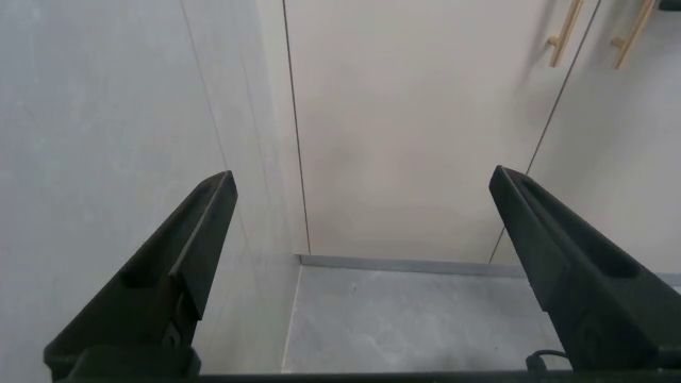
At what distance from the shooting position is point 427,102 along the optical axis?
0.515 m

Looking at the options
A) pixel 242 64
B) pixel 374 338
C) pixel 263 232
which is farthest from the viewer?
pixel 374 338

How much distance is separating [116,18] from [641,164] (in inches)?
29.34

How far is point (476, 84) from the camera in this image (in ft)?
1.634

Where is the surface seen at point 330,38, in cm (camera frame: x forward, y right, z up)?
(43.6, -1.2, 19.8)

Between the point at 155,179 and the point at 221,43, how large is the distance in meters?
0.158

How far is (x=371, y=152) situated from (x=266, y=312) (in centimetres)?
31.1

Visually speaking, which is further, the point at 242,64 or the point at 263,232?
the point at 263,232

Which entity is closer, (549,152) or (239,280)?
(239,280)

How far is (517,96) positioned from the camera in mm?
509

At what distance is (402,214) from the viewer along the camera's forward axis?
2.226 ft

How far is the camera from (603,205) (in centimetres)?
64.5

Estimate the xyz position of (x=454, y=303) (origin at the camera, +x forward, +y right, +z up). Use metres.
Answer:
(0.809, 0.270, -0.255)

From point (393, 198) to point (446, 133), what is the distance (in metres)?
0.160

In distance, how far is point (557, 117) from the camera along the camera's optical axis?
1.736ft

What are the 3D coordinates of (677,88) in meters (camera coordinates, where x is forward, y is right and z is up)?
(0.487, 0.481, 0.151)

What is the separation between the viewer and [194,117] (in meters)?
0.261

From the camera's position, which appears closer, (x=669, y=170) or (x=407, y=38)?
(x=407, y=38)

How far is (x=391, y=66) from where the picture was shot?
18.42 inches

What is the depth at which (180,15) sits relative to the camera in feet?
0.766

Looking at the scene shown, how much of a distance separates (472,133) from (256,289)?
409 mm

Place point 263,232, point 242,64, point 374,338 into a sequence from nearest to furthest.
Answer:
1. point 242,64
2. point 263,232
3. point 374,338

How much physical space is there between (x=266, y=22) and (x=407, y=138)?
27.0 cm
